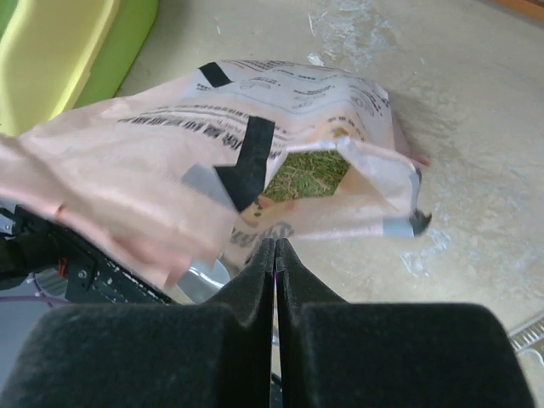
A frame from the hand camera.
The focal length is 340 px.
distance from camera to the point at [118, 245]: 14 cm
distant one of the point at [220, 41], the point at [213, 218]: the point at [220, 41]
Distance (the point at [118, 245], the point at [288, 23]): 33 cm
